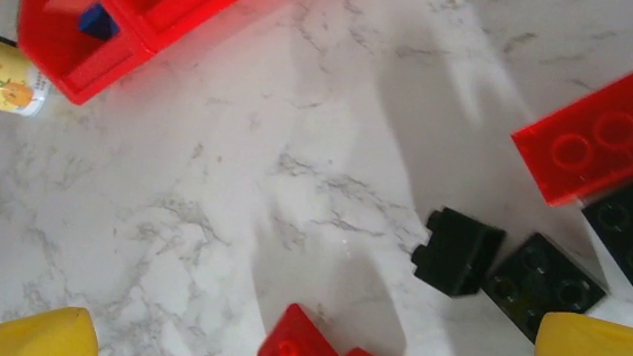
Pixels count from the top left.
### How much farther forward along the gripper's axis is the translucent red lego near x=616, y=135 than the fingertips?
81mm.

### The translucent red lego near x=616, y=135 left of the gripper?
No.

